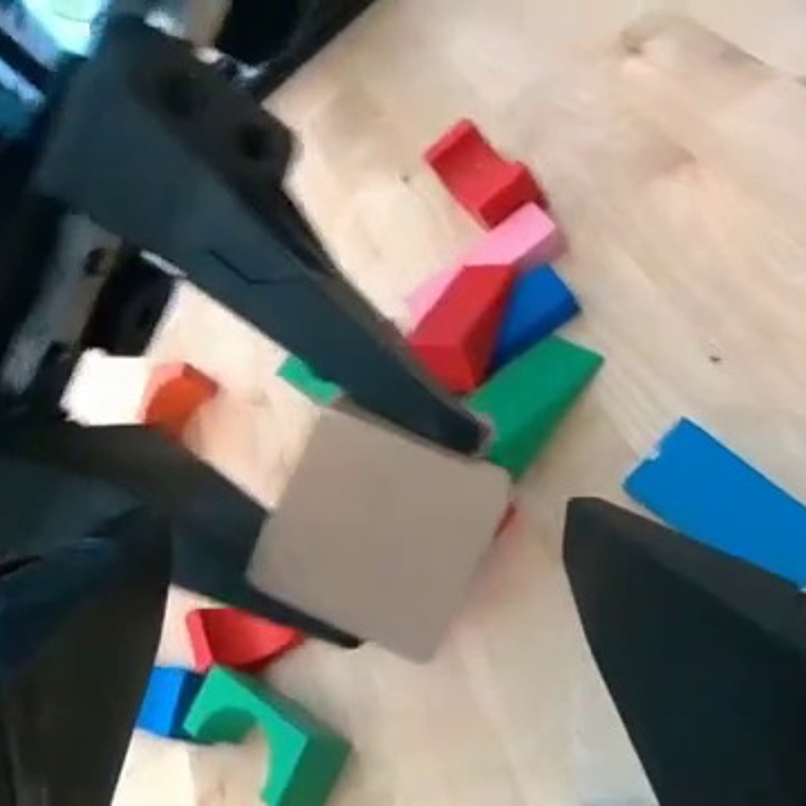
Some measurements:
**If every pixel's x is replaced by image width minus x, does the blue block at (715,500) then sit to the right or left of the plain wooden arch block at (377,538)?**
Left.

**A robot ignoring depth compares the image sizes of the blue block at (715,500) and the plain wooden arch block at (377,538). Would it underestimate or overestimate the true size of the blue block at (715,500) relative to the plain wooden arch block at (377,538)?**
Underestimate.

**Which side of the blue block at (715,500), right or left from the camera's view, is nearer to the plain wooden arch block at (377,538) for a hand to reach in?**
Left.

